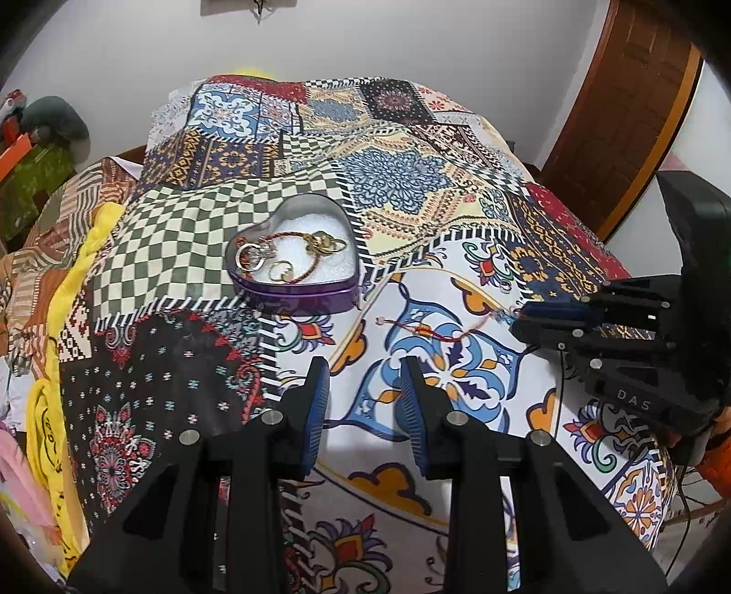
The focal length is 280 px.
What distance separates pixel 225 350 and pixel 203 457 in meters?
0.123

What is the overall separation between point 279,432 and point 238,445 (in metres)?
0.013

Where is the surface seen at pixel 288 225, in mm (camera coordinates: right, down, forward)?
(-63, -55, 215)

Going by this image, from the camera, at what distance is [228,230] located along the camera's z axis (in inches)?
8.99

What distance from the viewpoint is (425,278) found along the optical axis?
189 millimetres

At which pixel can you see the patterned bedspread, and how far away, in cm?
(411, 183), 28.7 cm

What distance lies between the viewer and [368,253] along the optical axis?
0.233 meters

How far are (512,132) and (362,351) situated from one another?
2.059 metres

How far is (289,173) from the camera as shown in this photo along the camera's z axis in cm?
32.2

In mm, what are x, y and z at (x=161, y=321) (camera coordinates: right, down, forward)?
(-154, 20, 169)

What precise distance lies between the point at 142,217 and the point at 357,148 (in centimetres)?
26.6

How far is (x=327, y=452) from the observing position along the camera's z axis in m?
0.125

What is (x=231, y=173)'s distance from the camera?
32.6cm

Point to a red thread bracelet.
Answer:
[425,330]

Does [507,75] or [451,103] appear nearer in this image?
[451,103]

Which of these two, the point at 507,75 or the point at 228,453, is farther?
the point at 507,75

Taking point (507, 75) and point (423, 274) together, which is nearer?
point (423, 274)

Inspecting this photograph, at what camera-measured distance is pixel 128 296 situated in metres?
0.177

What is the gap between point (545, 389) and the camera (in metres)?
0.131

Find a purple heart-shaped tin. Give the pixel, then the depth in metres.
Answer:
[296,256], 0.196 metres
